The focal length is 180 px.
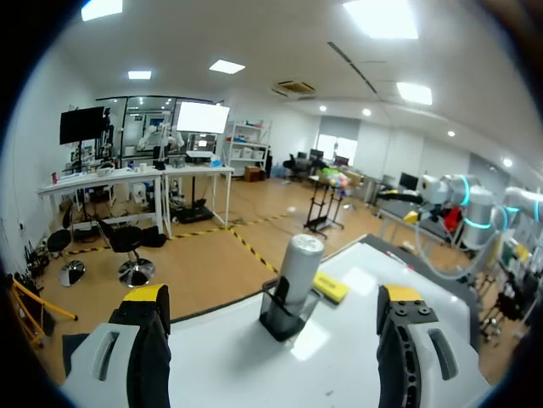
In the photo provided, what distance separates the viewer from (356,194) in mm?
4813

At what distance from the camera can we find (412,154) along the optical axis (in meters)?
3.551

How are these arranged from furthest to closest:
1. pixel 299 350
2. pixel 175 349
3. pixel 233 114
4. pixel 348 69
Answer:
pixel 233 114 → pixel 348 69 → pixel 299 350 → pixel 175 349

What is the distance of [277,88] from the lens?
149.87 inches

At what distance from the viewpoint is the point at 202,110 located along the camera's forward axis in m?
1.727

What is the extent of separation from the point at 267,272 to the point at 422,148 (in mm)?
4767

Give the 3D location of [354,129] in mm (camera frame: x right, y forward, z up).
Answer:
(2371, 4686, 2441)

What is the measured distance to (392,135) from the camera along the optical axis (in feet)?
12.759

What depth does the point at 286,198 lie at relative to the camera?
3747 mm

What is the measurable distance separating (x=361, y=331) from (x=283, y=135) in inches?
215.71

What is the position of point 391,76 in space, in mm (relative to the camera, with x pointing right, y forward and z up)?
(1776, 1743, 2047)

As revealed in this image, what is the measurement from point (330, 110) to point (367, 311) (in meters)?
5.423

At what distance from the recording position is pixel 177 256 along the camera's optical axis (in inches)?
58.96

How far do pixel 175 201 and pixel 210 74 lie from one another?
299.0 cm

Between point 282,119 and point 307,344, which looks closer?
point 307,344

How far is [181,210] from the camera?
2.324 m

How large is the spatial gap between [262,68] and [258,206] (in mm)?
2680

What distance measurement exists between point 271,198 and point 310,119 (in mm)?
3526

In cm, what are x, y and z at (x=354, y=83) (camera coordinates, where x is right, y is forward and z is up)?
(147.3, 252.6, 237.9)

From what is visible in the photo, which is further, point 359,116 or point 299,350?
point 359,116

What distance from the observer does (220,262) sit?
158.0 cm

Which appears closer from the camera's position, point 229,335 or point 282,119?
point 229,335

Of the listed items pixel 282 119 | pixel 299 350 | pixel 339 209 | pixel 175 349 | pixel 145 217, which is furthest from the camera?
pixel 282 119
